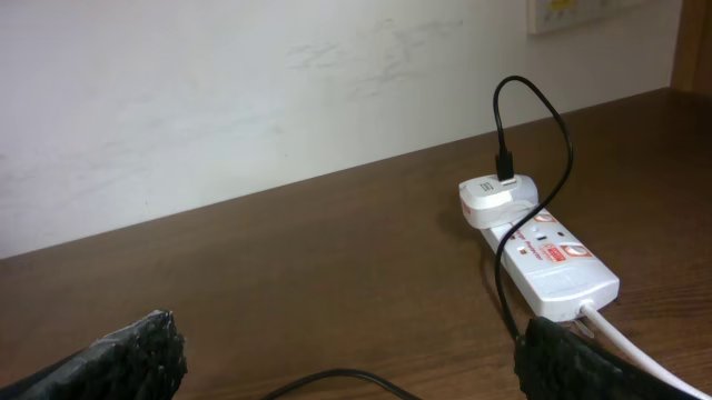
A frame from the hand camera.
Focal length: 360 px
Depth reading at the white adapter near (497, 201)? 34.4cm
Is the target, the white adapter near (497, 201), left or right of where the fingers are? right
